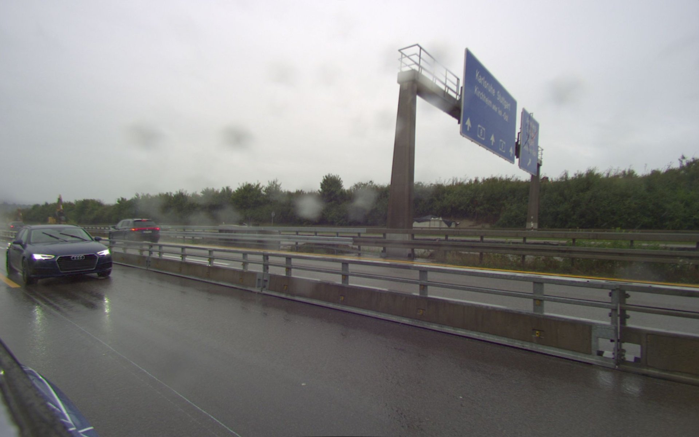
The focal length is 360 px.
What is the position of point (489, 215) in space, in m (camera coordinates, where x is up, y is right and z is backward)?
(0.18, 15.14, -37.79)

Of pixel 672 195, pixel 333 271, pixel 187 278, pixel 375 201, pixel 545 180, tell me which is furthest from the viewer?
pixel 375 201

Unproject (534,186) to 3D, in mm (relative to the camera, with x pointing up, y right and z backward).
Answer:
(2700, 17342, -33056)

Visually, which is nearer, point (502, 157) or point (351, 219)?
point (502, 157)

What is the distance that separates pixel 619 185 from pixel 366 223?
86.0ft

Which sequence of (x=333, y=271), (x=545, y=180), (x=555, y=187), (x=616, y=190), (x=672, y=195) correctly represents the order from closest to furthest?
(x=333, y=271) < (x=672, y=195) < (x=616, y=190) < (x=555, y=187) < (x=545, y=180)

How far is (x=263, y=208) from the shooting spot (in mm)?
62174

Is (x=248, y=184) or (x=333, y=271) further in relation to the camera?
(x=248, y=184)

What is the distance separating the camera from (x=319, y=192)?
2158 inches

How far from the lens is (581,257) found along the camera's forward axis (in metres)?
10.5

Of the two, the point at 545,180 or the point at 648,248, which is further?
the point at 545,180

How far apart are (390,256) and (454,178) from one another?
35.3 metres

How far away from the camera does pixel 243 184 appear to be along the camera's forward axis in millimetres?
64284

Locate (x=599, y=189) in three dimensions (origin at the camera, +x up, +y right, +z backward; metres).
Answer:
(2.30, 21.87, -31.10)

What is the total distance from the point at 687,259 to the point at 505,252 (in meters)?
4.14

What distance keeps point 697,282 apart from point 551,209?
26253mm

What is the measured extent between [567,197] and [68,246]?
3576 centimetres

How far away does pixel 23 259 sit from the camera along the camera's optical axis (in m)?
9.15

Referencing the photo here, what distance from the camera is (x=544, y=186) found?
35.5m

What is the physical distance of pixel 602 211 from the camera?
99.2ft

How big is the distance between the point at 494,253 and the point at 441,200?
103ft

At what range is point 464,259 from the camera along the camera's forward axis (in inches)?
492

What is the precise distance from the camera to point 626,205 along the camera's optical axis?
29.1 meters
